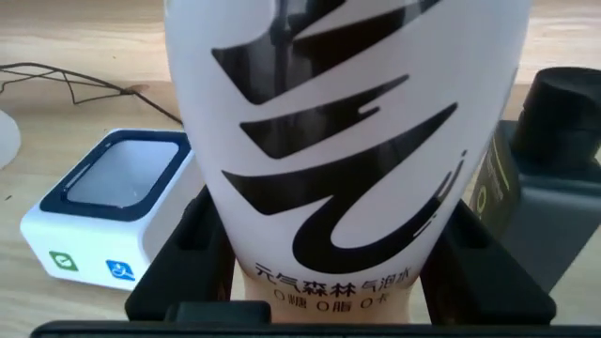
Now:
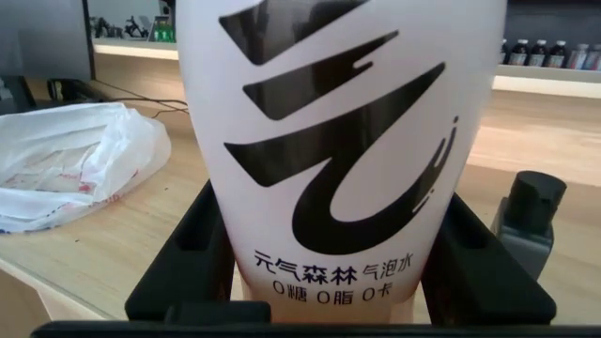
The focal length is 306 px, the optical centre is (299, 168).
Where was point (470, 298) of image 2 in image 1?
on the gripper
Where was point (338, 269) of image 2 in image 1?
moved
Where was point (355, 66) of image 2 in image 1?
moved
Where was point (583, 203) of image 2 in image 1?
hidden
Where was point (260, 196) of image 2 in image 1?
moved
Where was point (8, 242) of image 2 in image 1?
out of view
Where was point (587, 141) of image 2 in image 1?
[550, 29]
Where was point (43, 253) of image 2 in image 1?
out of view
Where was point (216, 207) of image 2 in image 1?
on the gripper
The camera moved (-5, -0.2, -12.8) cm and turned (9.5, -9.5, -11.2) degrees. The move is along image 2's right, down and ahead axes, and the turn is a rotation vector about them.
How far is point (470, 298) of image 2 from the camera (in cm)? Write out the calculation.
Same point in image 1: it moves with the camera, so can't triangulate
Depth ≈ 6.7 cm
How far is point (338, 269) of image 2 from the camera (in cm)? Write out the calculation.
Same point in image 1: it moved, so can't triangulate
Depth ≈ 7.2 cm
